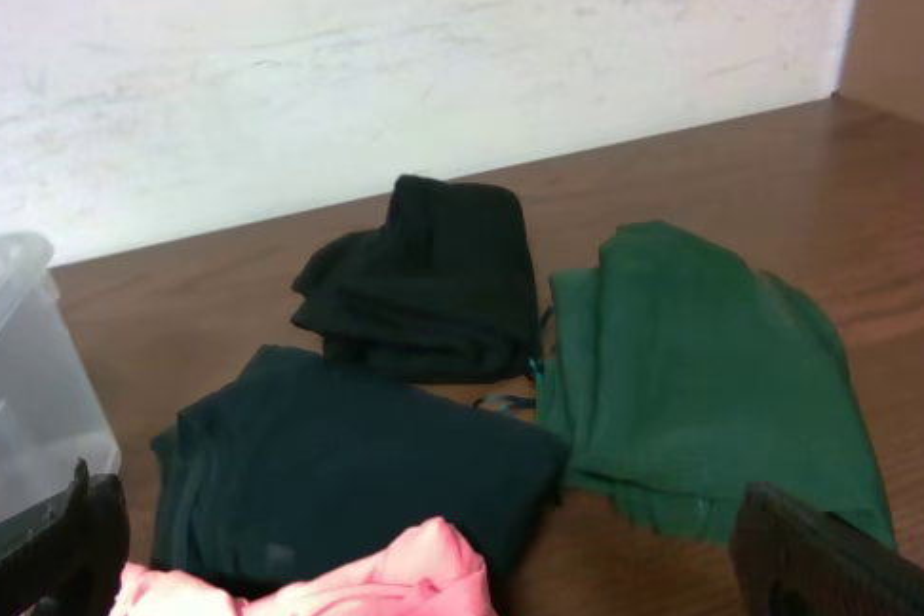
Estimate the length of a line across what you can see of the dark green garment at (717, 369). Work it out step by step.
True span ≈ 13.7 cm
Edges: (714, 540), (720, 248)
Span in the image = √((720 - 714)² + (540 - 248)²) = 292 px
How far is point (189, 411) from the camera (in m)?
0.348
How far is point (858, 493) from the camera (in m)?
0.237
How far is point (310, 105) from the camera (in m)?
0.574
